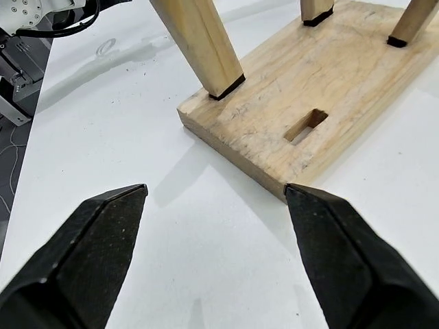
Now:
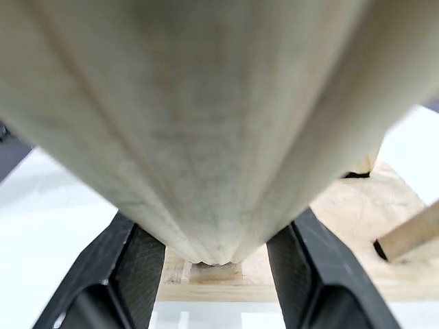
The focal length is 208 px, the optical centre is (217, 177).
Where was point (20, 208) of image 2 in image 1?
[61, 165]
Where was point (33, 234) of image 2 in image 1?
[88, 175]
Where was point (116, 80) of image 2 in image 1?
out of view
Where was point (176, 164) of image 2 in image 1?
out of view
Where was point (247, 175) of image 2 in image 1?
out of view
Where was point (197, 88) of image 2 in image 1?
out of view
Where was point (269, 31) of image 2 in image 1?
out of view
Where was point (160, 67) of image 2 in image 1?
out of view
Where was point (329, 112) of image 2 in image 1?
out of view
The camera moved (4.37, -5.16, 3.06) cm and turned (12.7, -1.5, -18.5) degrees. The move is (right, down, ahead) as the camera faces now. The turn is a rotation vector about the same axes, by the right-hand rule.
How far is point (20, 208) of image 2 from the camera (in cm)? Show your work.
In image 1: (61, 165)
Lens distortion: small
With the camera's turn undone = (61, 165) rotated by (-12.7, 1.5, 18.5) degrees = (76, 164)
Parallax in x = 76 - 20 = 56 px
Pixels from centre = 76 - 217 = -141 px
Depth = (focal length × move right - pixels from centre × move ahead) / parallax = (208 × 4.37 - (-141) × 3.06) / 56 = (908.96 - (-431.46)) / 56 = 1340.42 / 56 = 23.9 cm
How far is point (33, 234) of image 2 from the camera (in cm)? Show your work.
In image 1: (88, 175)
Lens distortion: small
With the camera's turn undone = (88, 175) rotated by (-12.7, 1.5, 18.5) degrees = (95, 181)
Parallax in x = 95 - 33 = 62 px
Pixels from centre = 95 - 217 = -122 px
Depth = (focal length × move right - pixels from centre × move ahead) / parallax = (208 × 4.37 - (-122) × 3.06) / 62 = (908.96 - (-373.32)) / 62 = 1282.28 / 62 = 20.7 cm
